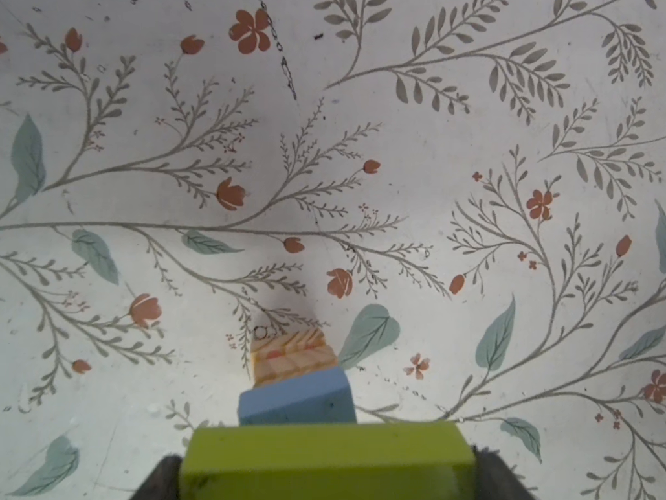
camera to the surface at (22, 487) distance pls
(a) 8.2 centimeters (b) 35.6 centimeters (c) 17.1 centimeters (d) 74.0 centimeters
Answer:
c
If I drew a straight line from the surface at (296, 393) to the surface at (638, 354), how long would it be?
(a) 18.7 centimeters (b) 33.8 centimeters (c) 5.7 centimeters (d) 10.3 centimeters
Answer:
a
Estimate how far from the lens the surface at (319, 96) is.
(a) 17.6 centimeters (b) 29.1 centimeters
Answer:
a
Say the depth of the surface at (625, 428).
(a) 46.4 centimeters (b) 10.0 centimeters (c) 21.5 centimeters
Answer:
c
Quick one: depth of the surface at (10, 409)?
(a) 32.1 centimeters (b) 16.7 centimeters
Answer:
b
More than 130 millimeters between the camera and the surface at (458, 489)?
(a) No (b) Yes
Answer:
a
